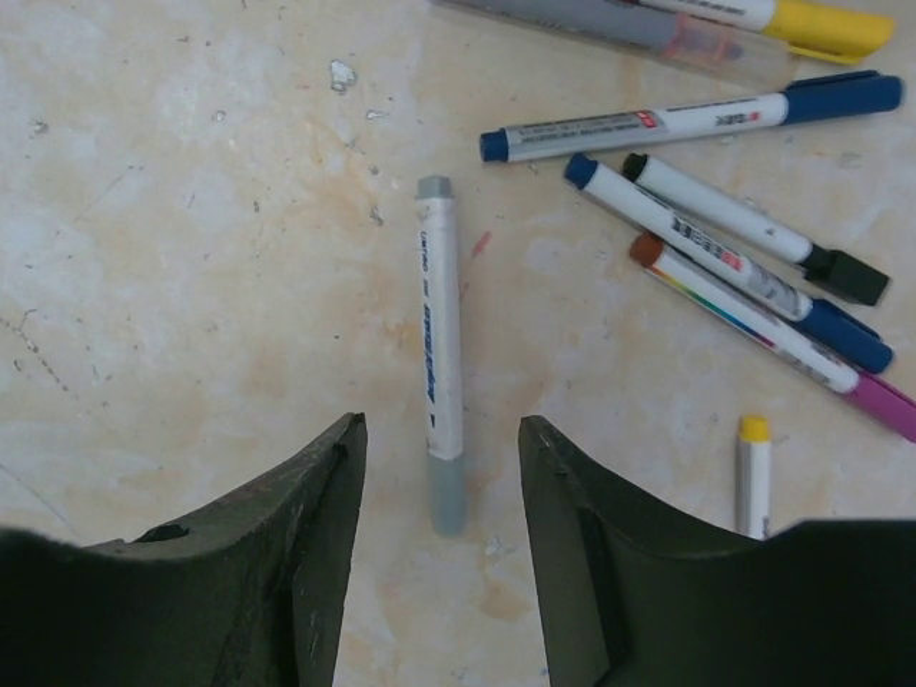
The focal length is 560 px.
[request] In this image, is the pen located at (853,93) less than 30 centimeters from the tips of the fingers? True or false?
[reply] true
